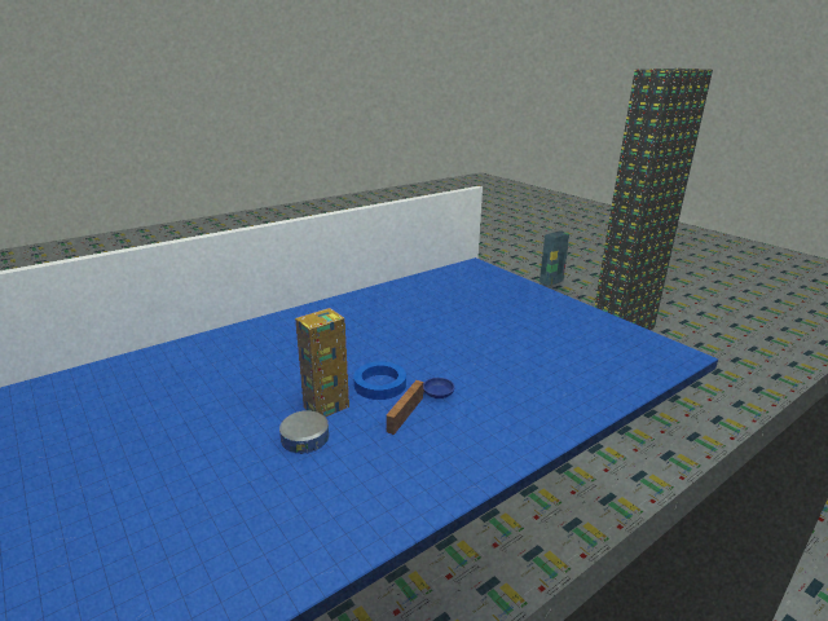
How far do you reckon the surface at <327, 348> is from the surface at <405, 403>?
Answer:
17.7cm
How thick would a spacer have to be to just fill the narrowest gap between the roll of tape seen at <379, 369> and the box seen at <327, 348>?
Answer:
3.9cm
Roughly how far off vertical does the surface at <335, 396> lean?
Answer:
0 degrees
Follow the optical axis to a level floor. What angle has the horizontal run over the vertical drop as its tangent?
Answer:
64 degrees
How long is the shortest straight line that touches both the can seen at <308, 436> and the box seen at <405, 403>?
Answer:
10.4cm
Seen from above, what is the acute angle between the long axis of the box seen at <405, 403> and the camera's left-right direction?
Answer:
65 degrees
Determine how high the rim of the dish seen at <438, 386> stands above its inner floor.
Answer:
1.3cm
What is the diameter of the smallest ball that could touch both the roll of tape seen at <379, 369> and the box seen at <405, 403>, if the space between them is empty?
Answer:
3.1cm
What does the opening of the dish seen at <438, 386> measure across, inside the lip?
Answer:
5.9cm
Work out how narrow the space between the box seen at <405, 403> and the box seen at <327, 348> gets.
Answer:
10.2cm
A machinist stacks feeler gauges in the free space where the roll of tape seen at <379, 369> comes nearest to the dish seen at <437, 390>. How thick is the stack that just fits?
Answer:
3.8cm
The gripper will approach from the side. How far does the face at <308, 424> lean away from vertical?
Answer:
90 degrees
